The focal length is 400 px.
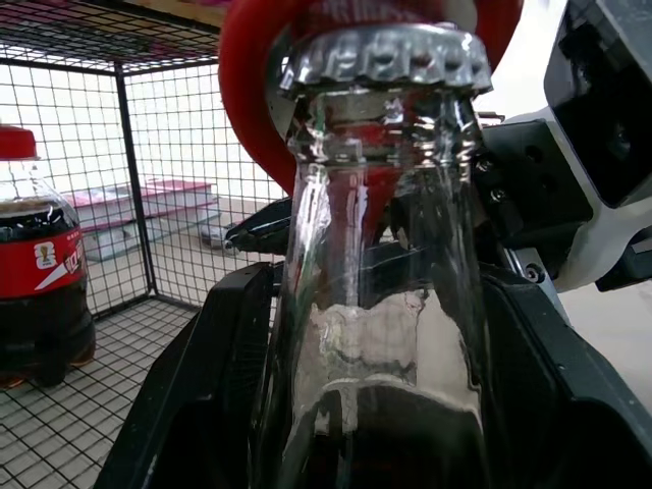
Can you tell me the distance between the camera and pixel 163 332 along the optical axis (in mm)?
322

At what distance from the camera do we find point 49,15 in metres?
0.200

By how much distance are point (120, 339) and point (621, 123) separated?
33.3 centimetres

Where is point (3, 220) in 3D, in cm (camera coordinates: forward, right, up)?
(21.1, -17.2, 1.2)

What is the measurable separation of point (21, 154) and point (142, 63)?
125 millimetres

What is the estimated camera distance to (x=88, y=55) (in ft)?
0.923

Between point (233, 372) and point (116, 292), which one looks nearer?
point (233, 372)

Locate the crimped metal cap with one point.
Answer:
(381, 56)

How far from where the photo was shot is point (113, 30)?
8.77 inches

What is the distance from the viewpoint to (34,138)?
0.224 meters

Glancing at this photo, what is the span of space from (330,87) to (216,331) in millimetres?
45

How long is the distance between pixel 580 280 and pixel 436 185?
0.274ft

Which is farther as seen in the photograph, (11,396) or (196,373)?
(11,396)

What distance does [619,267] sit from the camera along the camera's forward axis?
131mm

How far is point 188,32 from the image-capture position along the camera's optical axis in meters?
0.220

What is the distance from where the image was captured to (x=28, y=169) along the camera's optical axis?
22.4 centimetres

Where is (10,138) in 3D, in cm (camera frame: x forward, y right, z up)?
(21.3, -17.0, 5.7)

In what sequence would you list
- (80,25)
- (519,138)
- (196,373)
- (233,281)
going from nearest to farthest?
(196,373)
(233,281)
(519,138)
(80,25)
